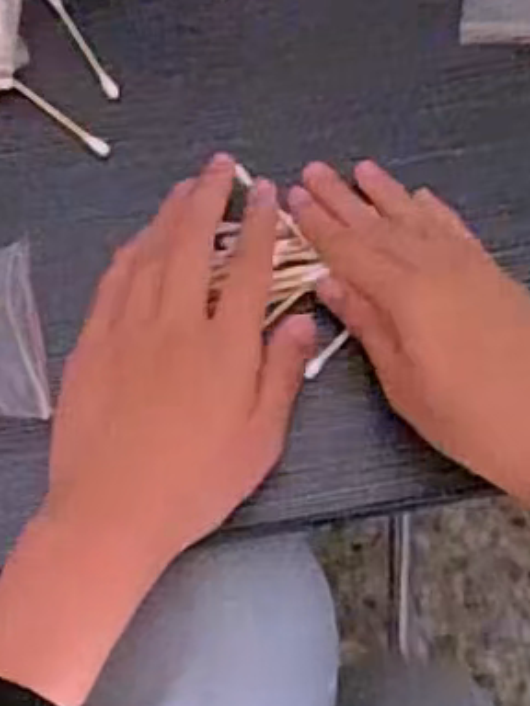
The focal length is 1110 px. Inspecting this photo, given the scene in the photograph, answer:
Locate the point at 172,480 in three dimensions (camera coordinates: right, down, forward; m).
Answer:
(-0.031, 0.043, 0.369)

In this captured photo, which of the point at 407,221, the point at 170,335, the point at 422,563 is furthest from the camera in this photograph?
the point at 422,563

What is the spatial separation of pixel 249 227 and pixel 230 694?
17.5 centimetres

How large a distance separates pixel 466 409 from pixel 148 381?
0.359 ft

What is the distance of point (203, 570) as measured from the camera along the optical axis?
388 mm

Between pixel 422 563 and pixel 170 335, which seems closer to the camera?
pixel 170 335

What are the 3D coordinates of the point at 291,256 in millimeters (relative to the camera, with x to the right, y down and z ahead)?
(10, -38, 445)

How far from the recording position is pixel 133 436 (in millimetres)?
378

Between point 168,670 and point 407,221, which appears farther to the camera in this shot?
point 407,221

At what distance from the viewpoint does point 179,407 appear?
1.260 feet

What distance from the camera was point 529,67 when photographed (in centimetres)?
50.8

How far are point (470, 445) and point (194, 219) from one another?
0.138m

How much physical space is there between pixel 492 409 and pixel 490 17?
0.212 m

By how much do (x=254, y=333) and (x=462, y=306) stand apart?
7.3 cm

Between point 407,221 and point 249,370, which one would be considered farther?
point 407,221

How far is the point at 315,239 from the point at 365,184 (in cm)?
3.7

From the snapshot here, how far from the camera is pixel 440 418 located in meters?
0.387

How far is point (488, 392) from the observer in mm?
382

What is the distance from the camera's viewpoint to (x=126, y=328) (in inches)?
16.17

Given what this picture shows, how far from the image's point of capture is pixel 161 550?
1.193 ft

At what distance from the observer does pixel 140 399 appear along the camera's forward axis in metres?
0.389

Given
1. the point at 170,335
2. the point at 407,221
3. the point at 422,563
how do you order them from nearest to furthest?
the point at 170,335
the point at 407,221
the point at 422,563

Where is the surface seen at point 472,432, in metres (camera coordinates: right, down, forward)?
(0.068, 0.027, 0.380)
